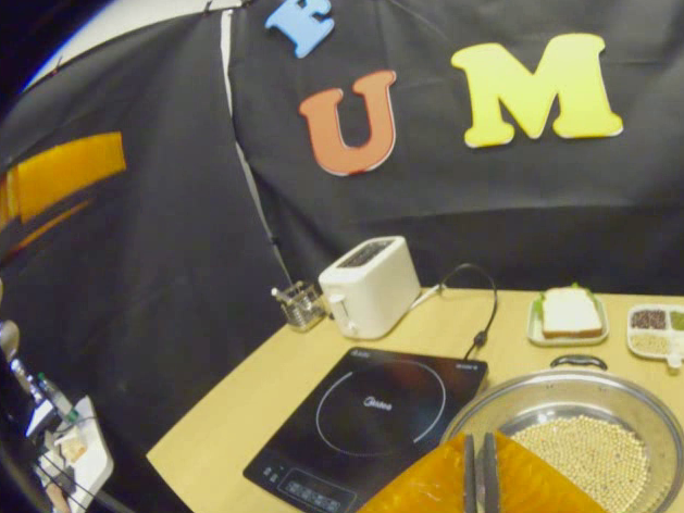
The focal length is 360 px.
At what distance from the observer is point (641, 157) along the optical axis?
0.51 m

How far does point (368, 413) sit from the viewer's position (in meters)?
0.44

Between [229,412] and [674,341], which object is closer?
[674,341]

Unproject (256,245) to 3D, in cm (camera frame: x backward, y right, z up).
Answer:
(-102.4, -25.8, 4.3)

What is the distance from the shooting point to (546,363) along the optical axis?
0.47m

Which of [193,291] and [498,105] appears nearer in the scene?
[498,105]

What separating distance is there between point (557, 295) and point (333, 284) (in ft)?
1.44

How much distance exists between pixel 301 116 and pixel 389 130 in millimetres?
254

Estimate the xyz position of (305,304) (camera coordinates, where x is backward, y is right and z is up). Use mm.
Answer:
(-829, -91, -125)

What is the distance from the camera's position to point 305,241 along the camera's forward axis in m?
1.04

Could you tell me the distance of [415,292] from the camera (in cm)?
82.8

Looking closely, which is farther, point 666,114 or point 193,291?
point 193,291

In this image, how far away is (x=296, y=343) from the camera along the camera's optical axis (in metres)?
0.77

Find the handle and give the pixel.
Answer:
[577, 361]

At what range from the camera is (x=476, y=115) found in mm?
708

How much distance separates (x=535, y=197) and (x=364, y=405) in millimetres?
624

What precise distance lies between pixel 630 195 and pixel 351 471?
0.79 m

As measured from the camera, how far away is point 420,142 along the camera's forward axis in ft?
2.65
